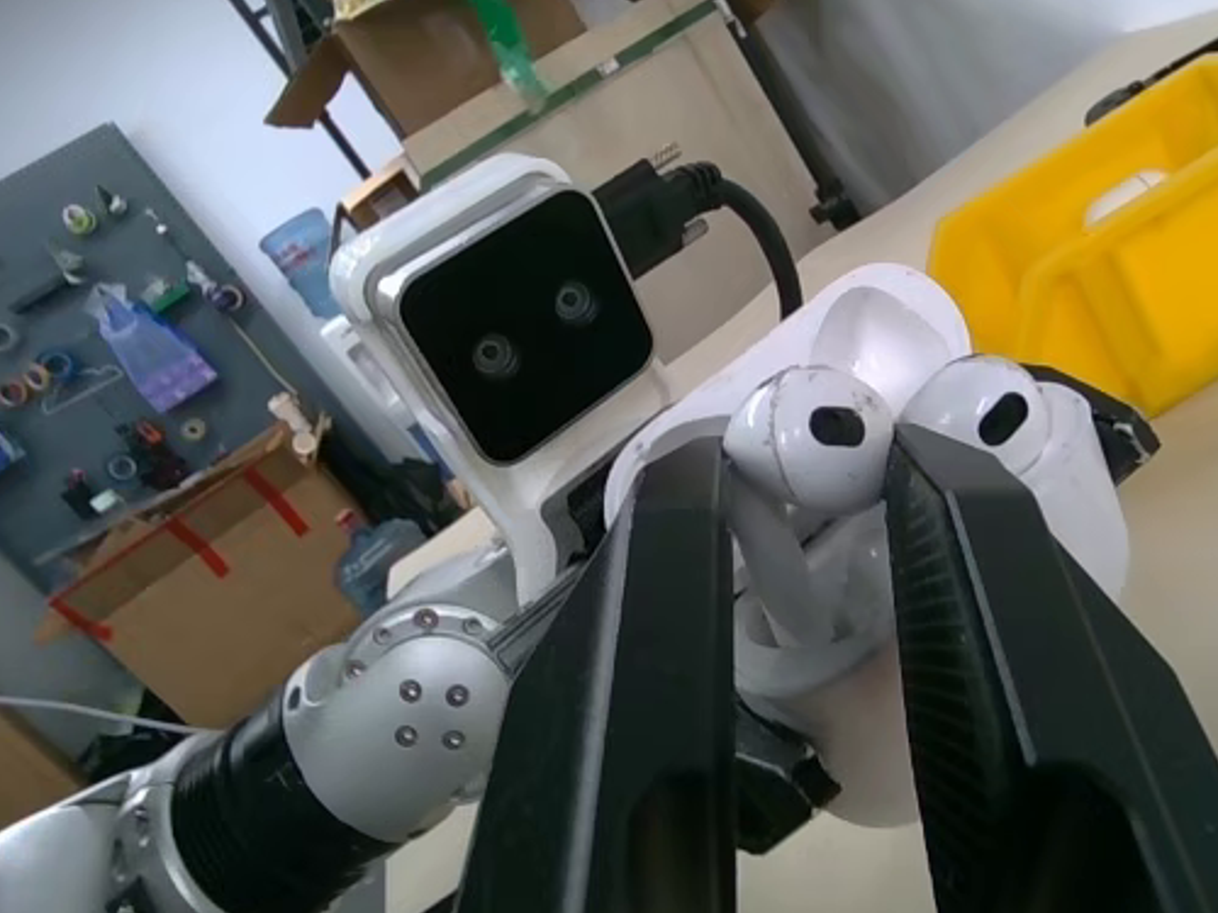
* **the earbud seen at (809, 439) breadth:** 0.6 in
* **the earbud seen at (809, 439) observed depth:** 3.8 in
